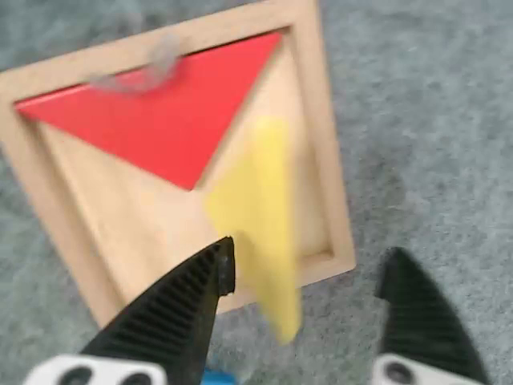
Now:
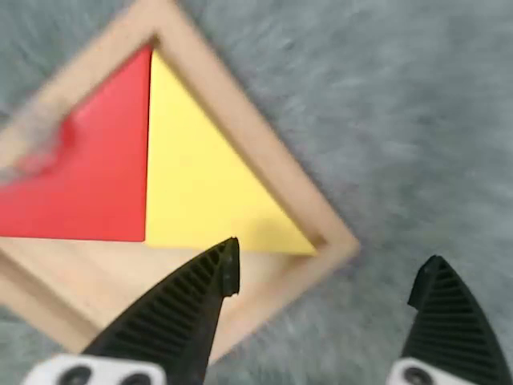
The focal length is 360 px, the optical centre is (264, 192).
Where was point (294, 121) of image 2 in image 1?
[354, 143]
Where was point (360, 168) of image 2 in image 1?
[383, 202]
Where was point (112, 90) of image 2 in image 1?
[235, 52]
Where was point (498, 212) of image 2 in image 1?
[461, 278]
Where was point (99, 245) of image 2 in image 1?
[144, 177]
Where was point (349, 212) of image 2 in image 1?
[358, 234]
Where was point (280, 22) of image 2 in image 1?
[384, 61]
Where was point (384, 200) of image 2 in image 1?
[387, 235]
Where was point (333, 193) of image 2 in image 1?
[353, 213]
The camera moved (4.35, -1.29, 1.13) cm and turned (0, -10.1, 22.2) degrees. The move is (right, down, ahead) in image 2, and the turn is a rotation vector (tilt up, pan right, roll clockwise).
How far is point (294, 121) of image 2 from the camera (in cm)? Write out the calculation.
Match in image 1: (354, 143)
Lens distortion: small
Without the rotation = (354, 143) rotated by (0, 10.1, -22.2) degrees = (396, 96)
Disparity in x = 396 − 294 = 102 px
Pixels from centre = 396 − 264 = 132 px
Depth = (focal length × move right − pixels from centre × move ahead) / disparity = (360 × 4.35 − 132 × 1.13) / 102 = (1566 − 149.16) / 102 = 1416.84 / 102 = 13.9 cm
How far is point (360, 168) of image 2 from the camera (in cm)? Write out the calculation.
Match in image 1: (383, 202)
Lens distortion: small
Without the rotation = (383, 202) rotated by (0, 10.1, -22.2) degrees = (451, 141)
Disparity in x = 451 − 360 = 91 px
Pixels from centre = 451 − 264 = 187 px
Depth = (focal length × move right − pixels from centre × move ahead) / disparity = (360 × 4.35 − 187 × 1.13) / 91 = (1566 − 211.31) / 91 = 1354.69 / 91 = 14.9 cm
